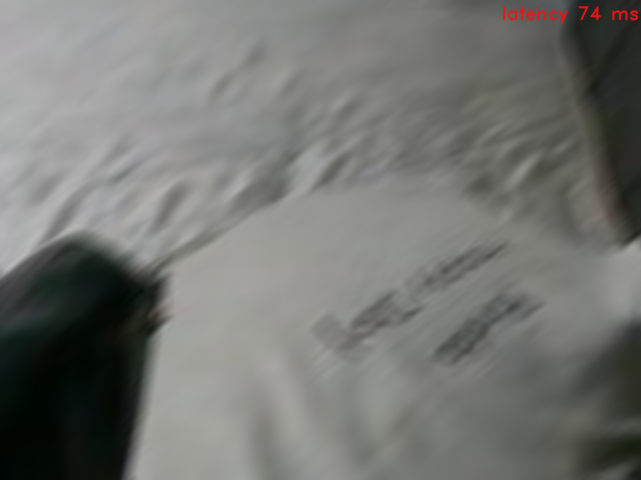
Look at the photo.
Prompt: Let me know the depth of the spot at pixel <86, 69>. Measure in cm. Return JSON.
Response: {"result_cm": 107.2}

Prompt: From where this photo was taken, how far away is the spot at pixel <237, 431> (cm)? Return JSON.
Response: {"result_cm": 40.1}

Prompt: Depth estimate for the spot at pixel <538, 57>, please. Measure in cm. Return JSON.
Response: {"result_cm": 120.2}

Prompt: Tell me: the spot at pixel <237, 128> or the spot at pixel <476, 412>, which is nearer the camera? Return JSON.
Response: {"result": "spot at pixel <476, 412>"}

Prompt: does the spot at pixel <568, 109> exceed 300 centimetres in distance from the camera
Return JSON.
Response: {"result": false}

